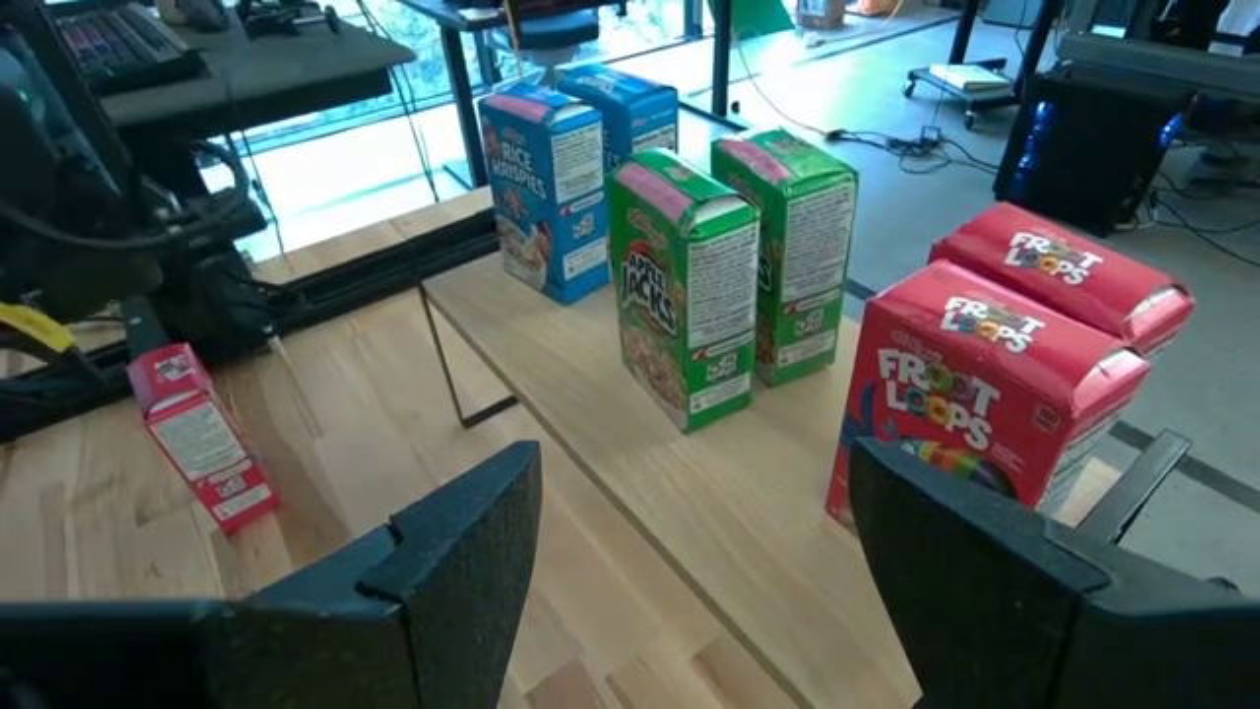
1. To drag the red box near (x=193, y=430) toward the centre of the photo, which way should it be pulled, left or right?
right
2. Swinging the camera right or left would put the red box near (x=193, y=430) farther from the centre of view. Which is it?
right
